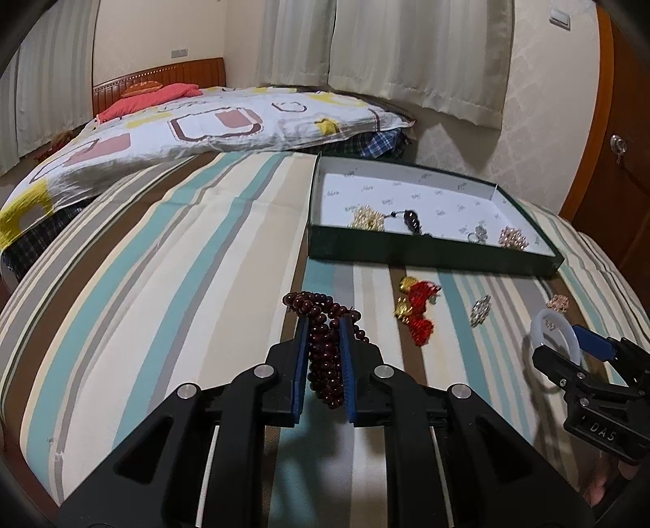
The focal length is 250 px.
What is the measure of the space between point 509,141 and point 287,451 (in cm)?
104.4

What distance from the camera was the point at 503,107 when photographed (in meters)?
0.606

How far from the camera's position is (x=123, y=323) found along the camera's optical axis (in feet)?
0.474

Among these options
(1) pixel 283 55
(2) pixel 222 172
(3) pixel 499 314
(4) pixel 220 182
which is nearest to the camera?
(3) pixel 499 314

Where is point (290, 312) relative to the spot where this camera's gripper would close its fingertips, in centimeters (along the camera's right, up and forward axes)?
(-2.5, -0.1, 4.6)

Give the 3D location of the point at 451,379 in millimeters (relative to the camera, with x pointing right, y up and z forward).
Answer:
(86, -80, 142)

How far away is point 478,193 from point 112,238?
56.5 centimetres

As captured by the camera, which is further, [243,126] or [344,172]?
[243,126]

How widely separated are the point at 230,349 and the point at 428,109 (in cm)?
109.4

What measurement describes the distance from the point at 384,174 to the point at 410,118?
0.753 metres

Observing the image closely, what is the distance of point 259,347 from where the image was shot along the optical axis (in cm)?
15.3

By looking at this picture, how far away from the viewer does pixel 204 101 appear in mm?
926

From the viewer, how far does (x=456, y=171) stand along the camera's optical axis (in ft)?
2.915

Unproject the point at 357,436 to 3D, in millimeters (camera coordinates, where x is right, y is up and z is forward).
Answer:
(18, -97, 114)

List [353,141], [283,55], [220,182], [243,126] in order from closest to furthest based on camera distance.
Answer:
[220,182]
[243,126]
[353,141]
[283,55]

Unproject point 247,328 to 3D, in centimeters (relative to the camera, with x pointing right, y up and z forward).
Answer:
(-5.4, -4.6, 16.2)

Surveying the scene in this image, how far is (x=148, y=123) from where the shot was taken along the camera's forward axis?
52.6 cm

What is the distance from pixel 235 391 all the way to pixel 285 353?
1.00 inches

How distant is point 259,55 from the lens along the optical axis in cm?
127.0

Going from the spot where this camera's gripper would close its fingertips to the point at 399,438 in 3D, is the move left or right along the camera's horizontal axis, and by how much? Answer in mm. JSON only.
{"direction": "right", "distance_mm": 18}

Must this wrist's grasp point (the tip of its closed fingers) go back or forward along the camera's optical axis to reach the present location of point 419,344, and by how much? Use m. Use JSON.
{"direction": "forward", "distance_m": 0.032}

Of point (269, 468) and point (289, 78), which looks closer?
point (269, 468)

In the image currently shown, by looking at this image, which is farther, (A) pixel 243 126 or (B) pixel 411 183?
(A) pixel 243 126

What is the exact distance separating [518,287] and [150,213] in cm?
45.1

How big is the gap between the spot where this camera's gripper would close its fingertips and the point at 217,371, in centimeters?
7.5

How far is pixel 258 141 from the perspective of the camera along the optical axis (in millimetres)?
582

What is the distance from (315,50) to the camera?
0.959 m
